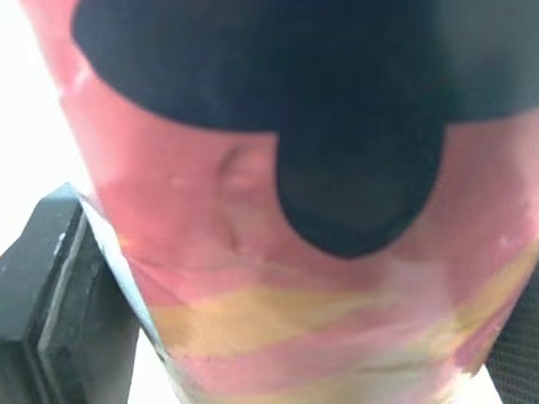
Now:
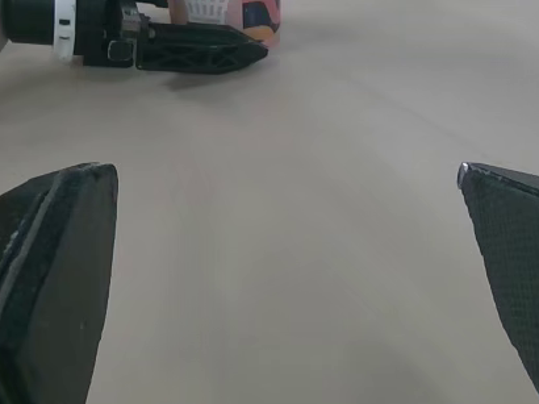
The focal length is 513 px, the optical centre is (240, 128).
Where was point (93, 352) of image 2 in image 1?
on the gripper
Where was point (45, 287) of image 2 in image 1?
on the gripper
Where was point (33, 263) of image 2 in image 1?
on the gripper
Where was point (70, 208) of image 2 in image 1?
on the gripper
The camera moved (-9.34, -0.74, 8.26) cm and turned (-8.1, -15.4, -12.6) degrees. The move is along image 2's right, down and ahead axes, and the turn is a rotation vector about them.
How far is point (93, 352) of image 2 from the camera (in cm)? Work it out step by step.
Same point in image 1: it moves with the camera, so can't triangulate
Depth by eye: about 7.9 cm
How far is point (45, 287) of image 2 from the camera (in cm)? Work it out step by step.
Same point in image 1: it moves with the camera, so can't triangulate
Depth by eye: about 6.0 cm
